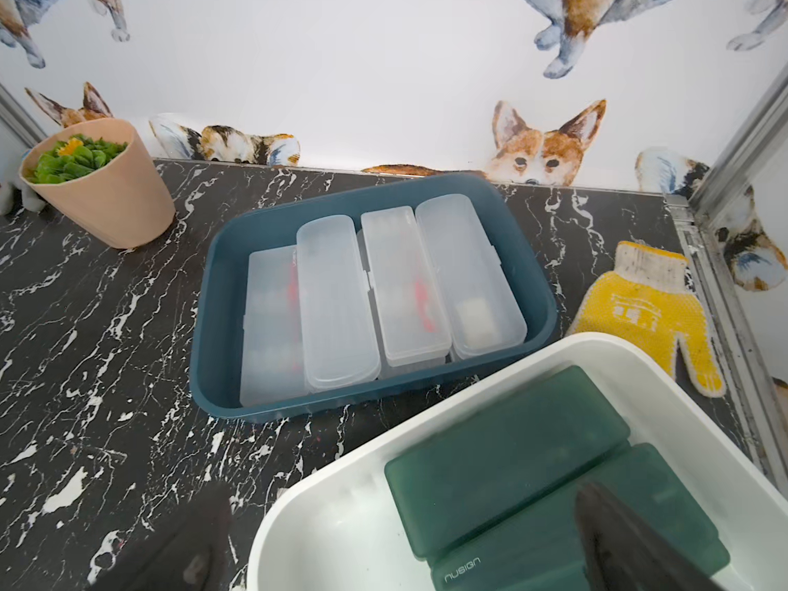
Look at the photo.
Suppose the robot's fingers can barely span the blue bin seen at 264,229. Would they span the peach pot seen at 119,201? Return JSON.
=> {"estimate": "yes"}
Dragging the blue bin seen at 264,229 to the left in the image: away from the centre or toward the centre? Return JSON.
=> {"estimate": "away from the centre"}
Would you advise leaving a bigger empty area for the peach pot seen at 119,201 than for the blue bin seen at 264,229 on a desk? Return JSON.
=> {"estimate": "no"}
